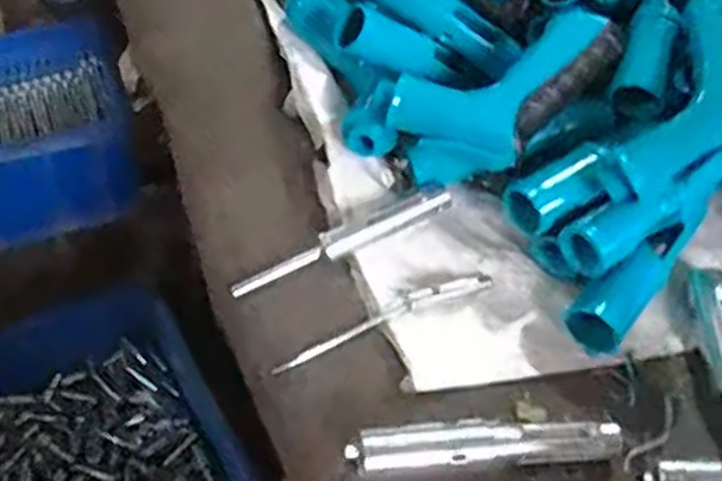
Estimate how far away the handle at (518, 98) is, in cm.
44.9
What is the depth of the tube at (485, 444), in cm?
37.1
